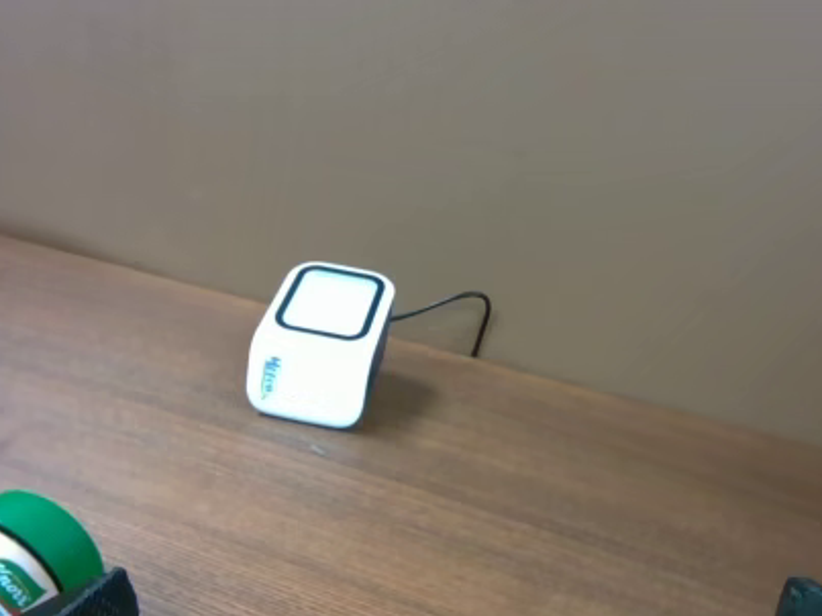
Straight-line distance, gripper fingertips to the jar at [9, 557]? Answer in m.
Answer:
0.240 meters
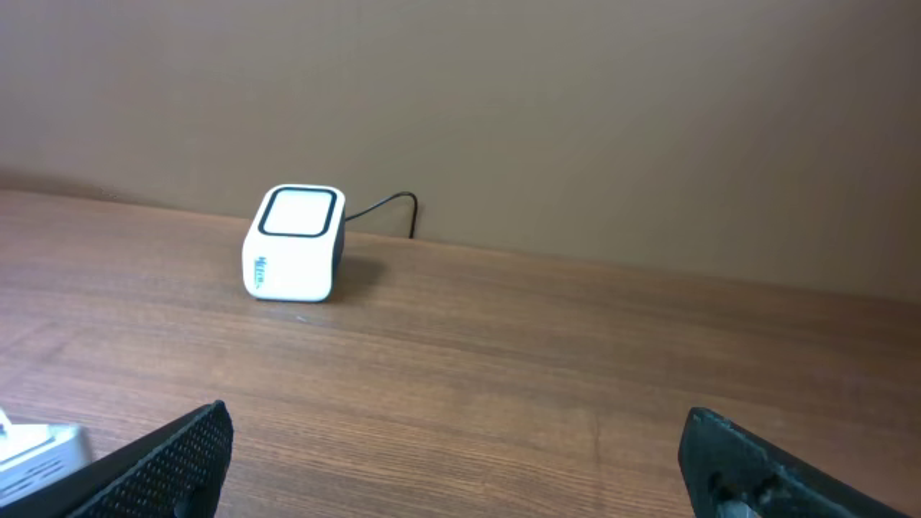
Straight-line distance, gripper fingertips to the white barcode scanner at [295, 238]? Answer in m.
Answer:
0.414 meters
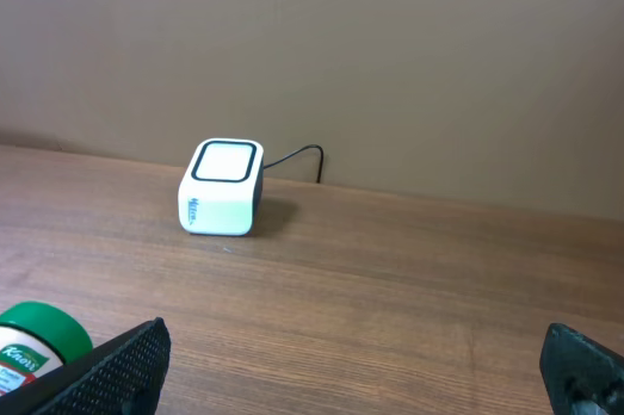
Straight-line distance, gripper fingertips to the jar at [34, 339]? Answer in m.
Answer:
0.257 meters
